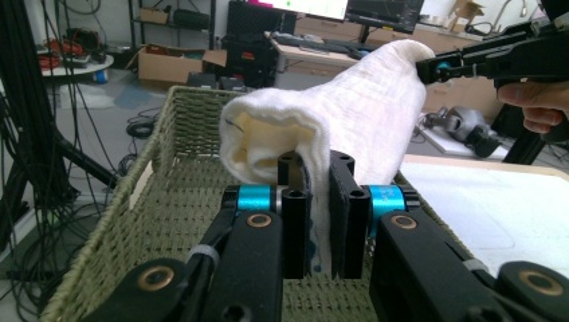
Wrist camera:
Along the viewing direction, how far away is the spot at (318, 291)?
0.293 m.
How far from the camera would you say the spot at (154, 23) is?
2.654 m.
Farther one, the spot at (444, 208) or the spot at (89, 152)?
The spot at (89, 152).
Work out whether the spot at (271, 201) or the spot at (218, 66) is the more distant one.
The spot at (218, 66).
is the camera less than 0.6 m away from the spot at (187, 231)
Yes.
what is distance between the spot at (218, 66) and the spot at (89, 152)
1.287 m.
